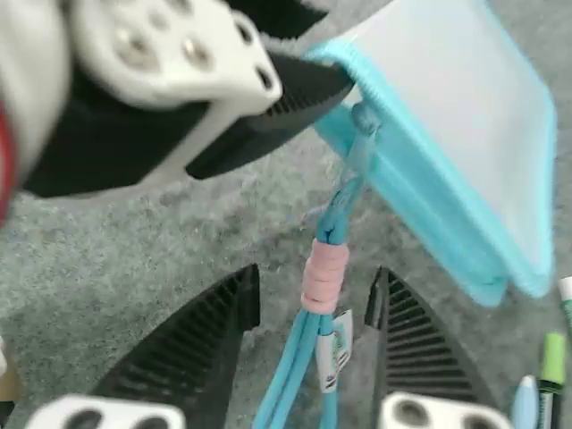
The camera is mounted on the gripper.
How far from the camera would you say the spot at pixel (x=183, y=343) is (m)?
~0.095 m
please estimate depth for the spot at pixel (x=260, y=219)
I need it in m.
~0.225 m
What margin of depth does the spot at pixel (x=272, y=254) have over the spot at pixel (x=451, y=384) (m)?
~0.135 m
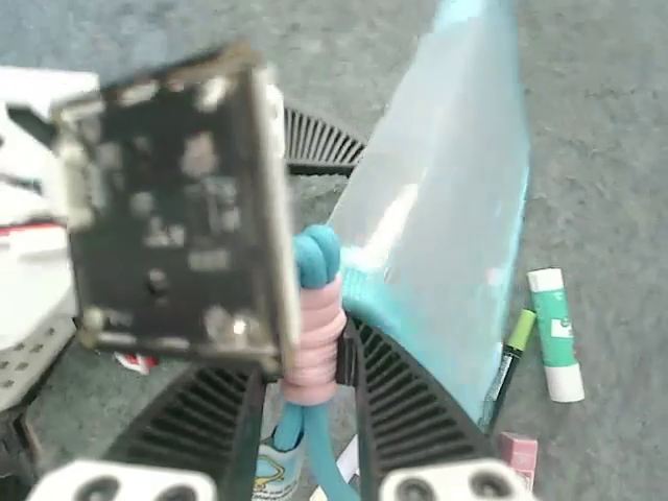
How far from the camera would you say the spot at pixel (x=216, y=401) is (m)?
~0.095 m
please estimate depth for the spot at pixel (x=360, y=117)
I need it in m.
~0.297 m
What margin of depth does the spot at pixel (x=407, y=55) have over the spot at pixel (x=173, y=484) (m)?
~0.235 m
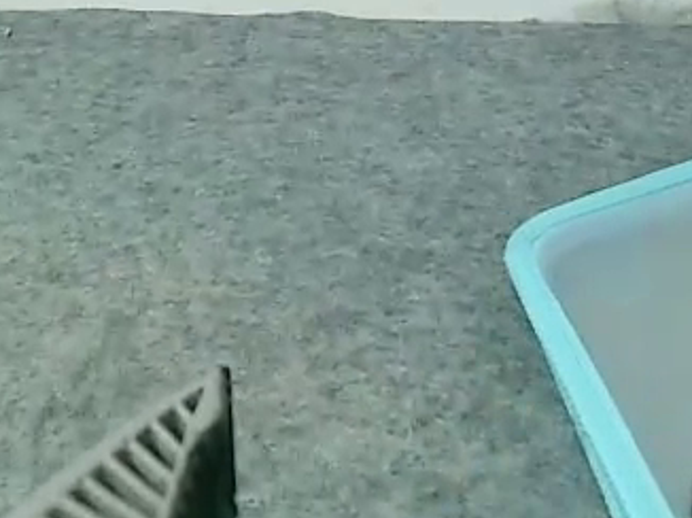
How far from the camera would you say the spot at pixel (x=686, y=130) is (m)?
~0.345 m
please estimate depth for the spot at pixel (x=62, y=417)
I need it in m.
~0.270 m
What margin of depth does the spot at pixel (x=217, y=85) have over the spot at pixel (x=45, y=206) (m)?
~0.051 m
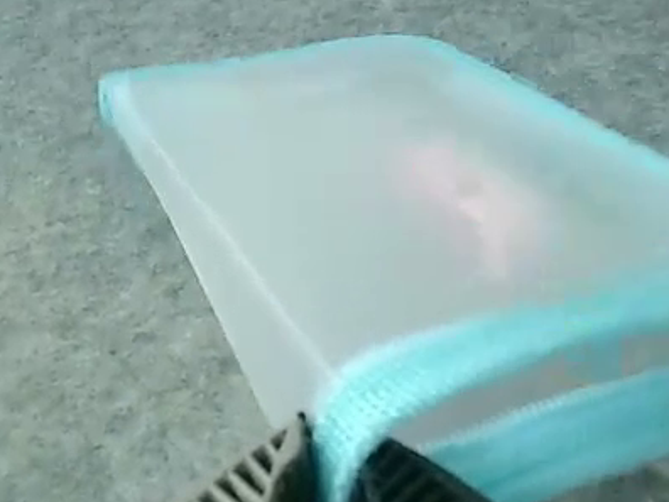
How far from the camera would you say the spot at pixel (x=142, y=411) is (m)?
~0.217 m
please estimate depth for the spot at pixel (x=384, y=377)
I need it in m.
~0.107 m
